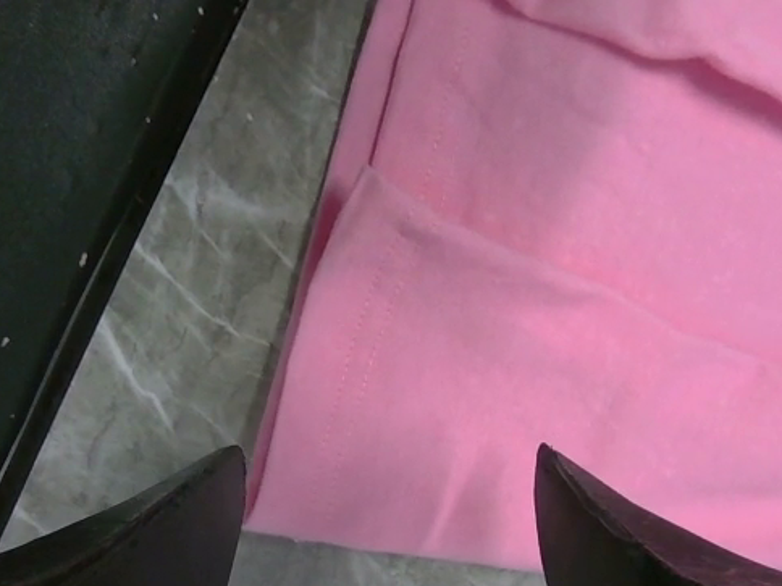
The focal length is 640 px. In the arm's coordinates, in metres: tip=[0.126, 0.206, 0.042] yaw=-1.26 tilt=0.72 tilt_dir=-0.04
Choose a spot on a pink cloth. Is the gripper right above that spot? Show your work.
Pink cloth: pixel (601, 251)
Spot straight below the gripper: (357, 426)
Gap right in the picture ≈ 0.078 m
Gap up in the picture ≈ 0.049 m
Picture right, in the arm's axes = (cos(yaw), sin(yaw)) = (cos(-1.26), sin(-1.26)) = (0.306, -0.952)
Picture up, in the arm's axes = (-sin(yaw), cos(yaw)) = (0.952, 0.306)
Move = gap right × picture right + gap up × picture up = 0.078 × (0.306, -0.952) + 0.049 × (0.952, 0.306) = (0.071, -0.059) m
New position = tip + move = (0.126, 0.206) + (0.071, -0.059) = (0.197, 0.147) m
Distance to move = √(0.071² + (-0.059)²) = 0.092 m
Lined up (within 0.02 m)? 0.092 ≥ 0.02, so no
